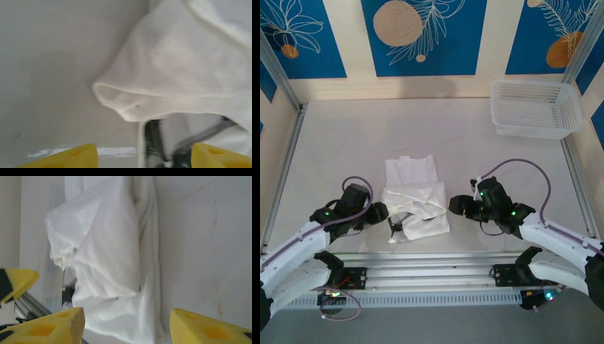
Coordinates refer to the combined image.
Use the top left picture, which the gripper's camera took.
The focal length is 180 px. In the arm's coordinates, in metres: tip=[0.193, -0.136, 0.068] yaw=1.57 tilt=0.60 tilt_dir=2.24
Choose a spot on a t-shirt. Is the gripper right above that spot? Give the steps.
T-shirt: pixel (200, 59)
Going straight down, the gripper lands at: (113, 126)
Error right in the image ≈ 0.046 m
Error up in the image ≈ 0.050 m
Image right, in the arm's axes = (cos(yaw), sin(yaw)) = (cos(1.57), sin(1.57)) = (0.001, 1.000)
Image up, in the arm's axes = (-sin(yaw), cos(yaw)) = (-1.000, 0.001)
Move = error right * image right + error up * image up = 0.046 * (0.001, 1.000) + 0.050 * (-1.000, 0.001) = (-0.050, 0.046) m
New position = tip + move = (0.193, -0.136) + (-0.050, 0.046) = (0.143, -0.090) m
Length of the move = sqrt((-0.050)^2 + 0.046^2) = 0.068 m
Lined up (within 0.02 m)? 0.068 >= 0.02, so no
